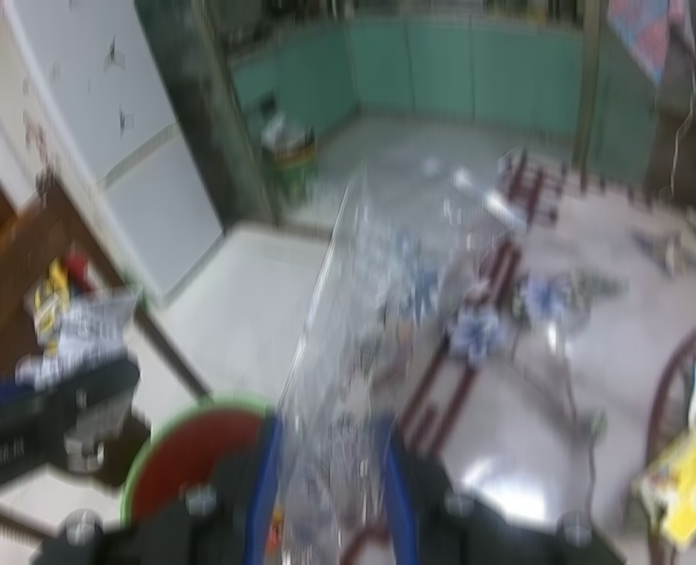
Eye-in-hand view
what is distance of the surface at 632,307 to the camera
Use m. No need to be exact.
0.4 metres
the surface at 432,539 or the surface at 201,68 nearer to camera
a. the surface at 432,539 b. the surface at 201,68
a
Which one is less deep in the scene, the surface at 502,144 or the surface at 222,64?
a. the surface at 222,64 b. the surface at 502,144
a
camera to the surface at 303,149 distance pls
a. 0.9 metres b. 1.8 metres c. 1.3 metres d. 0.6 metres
b
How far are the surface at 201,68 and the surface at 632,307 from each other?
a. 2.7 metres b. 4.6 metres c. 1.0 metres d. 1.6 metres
d
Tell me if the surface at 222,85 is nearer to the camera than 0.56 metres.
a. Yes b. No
b
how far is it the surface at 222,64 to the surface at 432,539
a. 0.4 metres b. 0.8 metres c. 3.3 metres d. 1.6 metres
d
